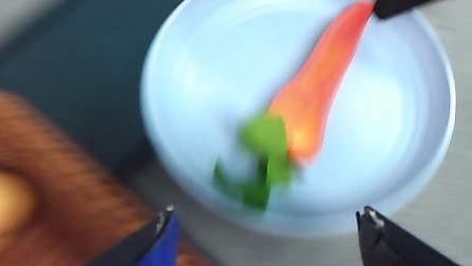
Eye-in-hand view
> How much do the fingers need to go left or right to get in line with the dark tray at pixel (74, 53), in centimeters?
Best guess: 16.5cm left.
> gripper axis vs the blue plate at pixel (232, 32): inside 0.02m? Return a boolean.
False
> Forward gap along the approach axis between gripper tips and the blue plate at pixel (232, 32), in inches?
Approximately 10.7in.
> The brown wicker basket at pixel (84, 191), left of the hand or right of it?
Left, as far as I can tell.
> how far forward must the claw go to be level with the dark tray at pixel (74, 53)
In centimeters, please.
Looks like 29.3cm.
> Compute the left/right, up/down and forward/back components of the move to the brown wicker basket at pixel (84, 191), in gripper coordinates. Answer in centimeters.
Shift 11.5cm left, 6.9cm down and 15.8cm forward.
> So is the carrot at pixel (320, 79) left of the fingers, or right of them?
Right.
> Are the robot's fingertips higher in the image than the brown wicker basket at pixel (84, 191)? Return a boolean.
False.
